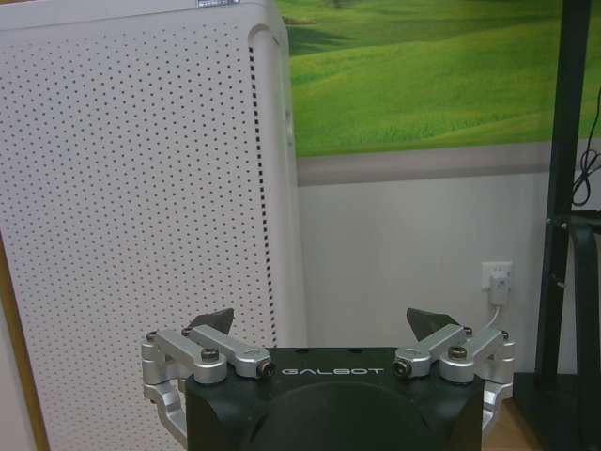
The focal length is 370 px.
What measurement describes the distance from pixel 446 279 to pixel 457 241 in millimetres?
123

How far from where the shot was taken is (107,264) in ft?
2.273

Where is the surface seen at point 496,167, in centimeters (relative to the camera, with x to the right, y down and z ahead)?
(54.9, -17.9, 104.0)

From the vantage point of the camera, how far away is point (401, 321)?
1171mm

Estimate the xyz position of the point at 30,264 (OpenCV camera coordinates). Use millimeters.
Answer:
(-525, 64, 713)

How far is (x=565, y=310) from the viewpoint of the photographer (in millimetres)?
1104

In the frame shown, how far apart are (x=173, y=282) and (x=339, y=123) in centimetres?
65.1

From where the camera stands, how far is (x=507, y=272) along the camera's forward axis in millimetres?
1089

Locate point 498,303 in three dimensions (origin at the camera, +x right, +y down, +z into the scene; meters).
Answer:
(0.583, 0.215, 1.094)

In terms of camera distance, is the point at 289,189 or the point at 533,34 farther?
the point at 533,34

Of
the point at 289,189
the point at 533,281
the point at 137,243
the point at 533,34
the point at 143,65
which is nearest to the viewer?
the point at 143,65

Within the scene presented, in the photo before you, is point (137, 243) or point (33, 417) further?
point (33, 417)

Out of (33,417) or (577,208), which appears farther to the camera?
(577,208)

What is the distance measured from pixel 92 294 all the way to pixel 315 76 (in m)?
0.785

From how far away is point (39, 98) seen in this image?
0.639 meters

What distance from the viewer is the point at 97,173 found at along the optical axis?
65.7 centimetres

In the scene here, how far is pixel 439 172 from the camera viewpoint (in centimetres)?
105.9

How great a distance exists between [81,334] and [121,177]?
1.100 feet

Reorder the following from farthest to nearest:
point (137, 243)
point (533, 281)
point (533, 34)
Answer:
point (533, 281) > point (533, 34) > point (137, 243)

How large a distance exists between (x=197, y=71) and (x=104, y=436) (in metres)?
0.760

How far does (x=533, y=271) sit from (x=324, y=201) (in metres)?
0.653

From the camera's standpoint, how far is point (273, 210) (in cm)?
64.9

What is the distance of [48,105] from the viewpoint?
25.21 inches
